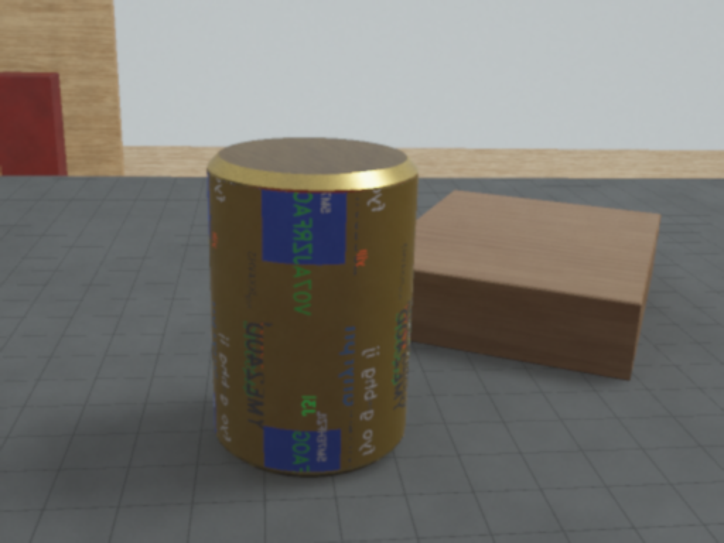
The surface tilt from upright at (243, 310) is 0 deg.
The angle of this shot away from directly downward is 71 deg.
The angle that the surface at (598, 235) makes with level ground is 0 deg.
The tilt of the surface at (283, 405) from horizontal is 90 deg.
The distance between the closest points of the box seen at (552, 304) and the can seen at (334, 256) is 6.2 centimeters.
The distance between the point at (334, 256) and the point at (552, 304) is 15.0 centimeters.
